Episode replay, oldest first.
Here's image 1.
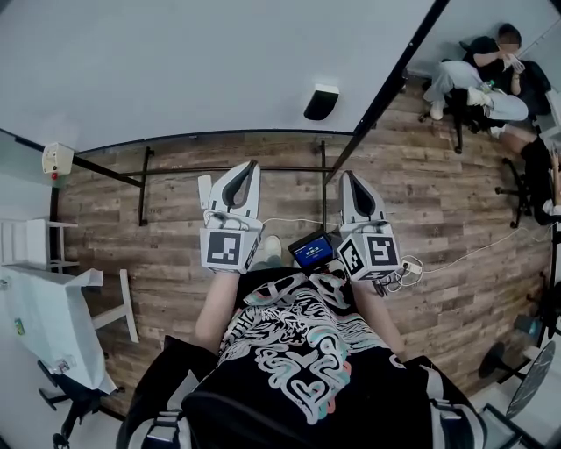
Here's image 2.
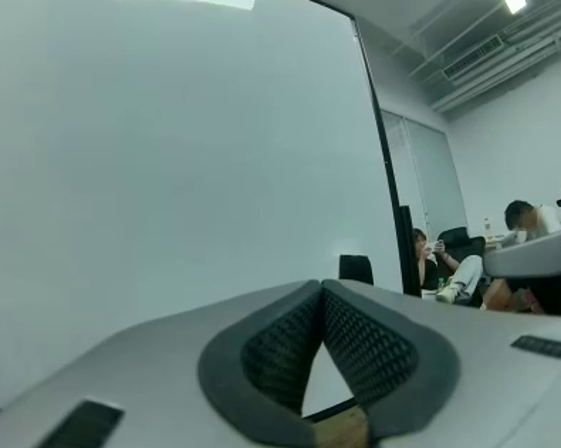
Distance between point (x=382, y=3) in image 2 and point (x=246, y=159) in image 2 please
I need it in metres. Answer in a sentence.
That's roughly 2.75 m.

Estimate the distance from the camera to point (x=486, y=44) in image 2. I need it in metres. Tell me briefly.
1.29 m.

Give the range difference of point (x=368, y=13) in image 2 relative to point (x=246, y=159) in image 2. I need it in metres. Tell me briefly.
1.24 m farther.

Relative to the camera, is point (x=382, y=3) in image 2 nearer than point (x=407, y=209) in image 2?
no

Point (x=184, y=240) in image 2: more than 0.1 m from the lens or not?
yes

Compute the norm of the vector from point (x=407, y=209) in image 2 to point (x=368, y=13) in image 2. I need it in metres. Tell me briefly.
Around 2.68 m, point to point.

